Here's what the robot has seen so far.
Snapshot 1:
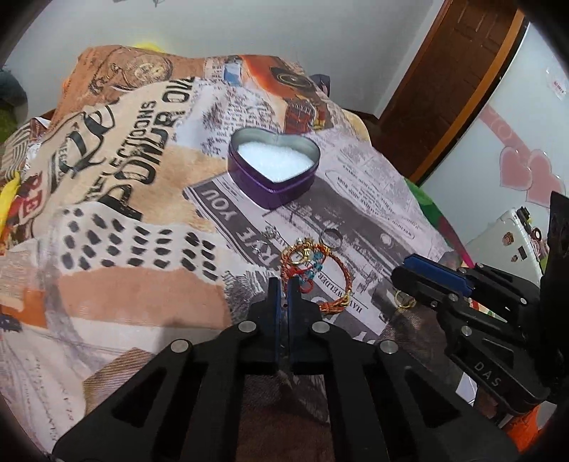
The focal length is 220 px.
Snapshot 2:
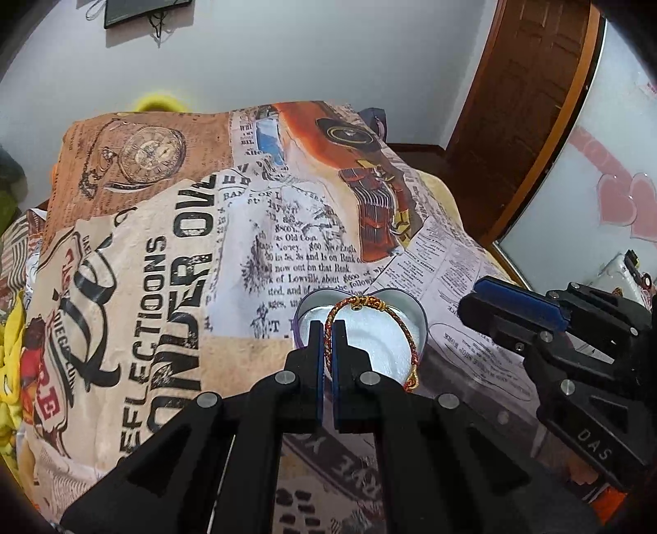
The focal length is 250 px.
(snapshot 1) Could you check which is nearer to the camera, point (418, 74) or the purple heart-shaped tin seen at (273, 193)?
the purple heart-shaped tin seen at (273, 193)
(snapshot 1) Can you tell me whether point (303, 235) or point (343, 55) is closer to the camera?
Point (303, 235) sits closer.
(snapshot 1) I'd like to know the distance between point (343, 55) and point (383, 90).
Looks like 66.7 cm.
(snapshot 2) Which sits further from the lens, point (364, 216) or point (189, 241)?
Point (364, 216) is the more distant one.
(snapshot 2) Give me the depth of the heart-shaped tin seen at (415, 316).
18.6 cm from the camera.
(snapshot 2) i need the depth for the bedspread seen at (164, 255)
Around 19.1 cm.
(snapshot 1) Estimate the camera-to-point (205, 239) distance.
Estimated at 16.0 cm.
